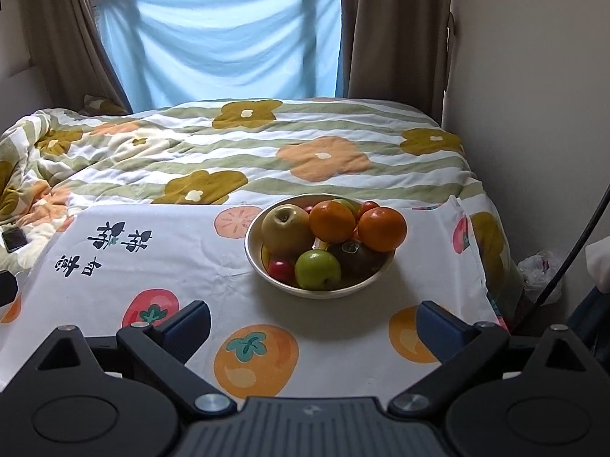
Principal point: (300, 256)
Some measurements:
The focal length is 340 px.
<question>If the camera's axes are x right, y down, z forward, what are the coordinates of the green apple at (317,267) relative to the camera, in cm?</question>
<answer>0.8, 4.9, 38.2</answer>
